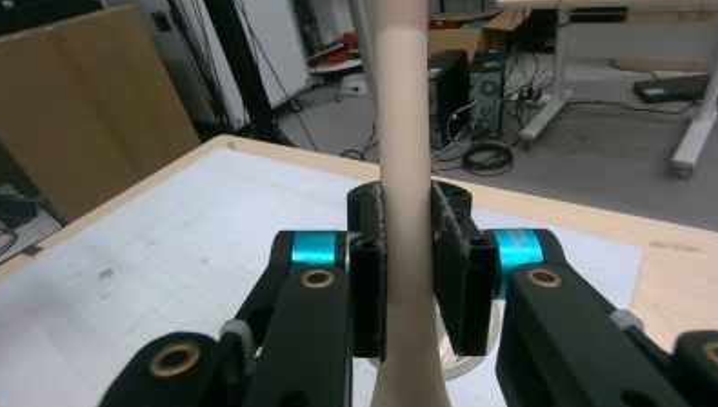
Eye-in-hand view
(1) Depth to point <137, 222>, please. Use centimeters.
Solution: Depth: 69.0 centimeters.
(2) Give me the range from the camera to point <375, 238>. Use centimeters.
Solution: Looks like 8.1 centimeters.
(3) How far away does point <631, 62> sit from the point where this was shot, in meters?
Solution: Its depth is about 2.158 meters.
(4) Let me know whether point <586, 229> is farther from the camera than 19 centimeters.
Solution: yes
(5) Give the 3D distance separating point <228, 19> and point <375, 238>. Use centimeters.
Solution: Estimated: 160.6 centimeters.
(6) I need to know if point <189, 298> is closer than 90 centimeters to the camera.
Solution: yes
